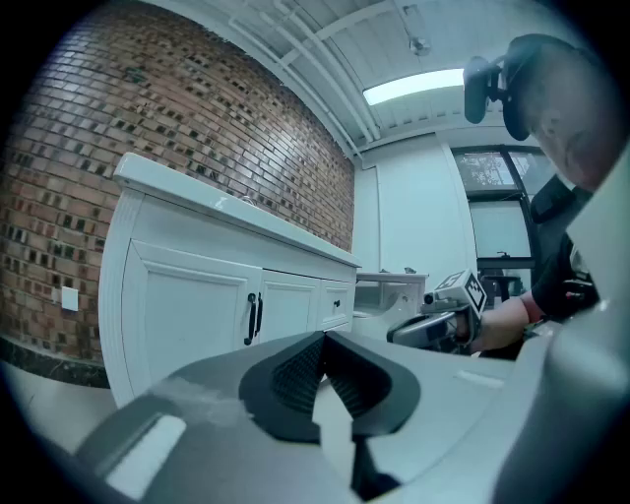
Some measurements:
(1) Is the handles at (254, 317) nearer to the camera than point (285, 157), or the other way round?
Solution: The handles at (254, 317).
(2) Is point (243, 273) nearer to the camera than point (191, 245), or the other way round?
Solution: Point (191, 245).
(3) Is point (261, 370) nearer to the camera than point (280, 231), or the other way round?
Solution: Point (261, 370).
